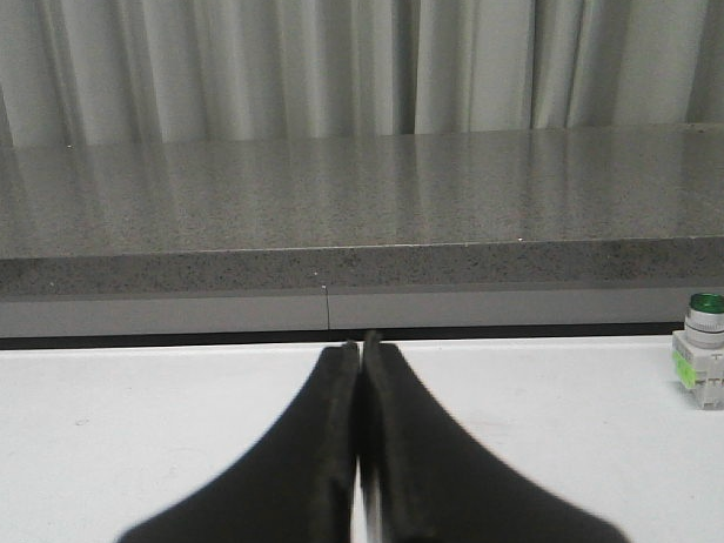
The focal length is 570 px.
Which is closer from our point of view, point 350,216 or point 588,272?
point 588,272

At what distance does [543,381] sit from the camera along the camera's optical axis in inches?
18.74

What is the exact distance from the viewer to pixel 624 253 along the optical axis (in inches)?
19.72

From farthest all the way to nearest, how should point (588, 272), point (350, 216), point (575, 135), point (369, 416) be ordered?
point (575, 135), point (350, 216), point (588, 272), point (369, 416)

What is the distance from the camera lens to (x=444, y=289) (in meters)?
0.532

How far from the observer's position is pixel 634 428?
41.6cm

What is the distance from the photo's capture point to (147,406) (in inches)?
18.49

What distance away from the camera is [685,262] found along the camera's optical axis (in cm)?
50.1

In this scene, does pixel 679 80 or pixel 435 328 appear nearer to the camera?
pixel 435 328

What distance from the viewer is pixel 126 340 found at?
0.561 metres

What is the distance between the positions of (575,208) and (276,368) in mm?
341

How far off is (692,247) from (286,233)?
36.0cm

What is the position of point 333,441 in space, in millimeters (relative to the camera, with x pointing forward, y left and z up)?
(83, 4, -24)

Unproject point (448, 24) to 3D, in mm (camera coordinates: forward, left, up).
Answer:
(1036, -157, 449)

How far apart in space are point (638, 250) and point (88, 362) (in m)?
0.502

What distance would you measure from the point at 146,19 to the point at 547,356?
90.6 centimetres

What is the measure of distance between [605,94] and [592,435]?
0.882 meters

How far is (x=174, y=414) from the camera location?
45.8 centimetres

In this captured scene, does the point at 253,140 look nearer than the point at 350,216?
No

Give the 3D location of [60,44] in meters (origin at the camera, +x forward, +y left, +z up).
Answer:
(1.053, 0.556, 0.420)

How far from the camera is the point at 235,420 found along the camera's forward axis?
0.449 meters

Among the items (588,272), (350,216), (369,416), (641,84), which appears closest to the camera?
(369,416)

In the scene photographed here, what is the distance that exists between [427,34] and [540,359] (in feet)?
2.364
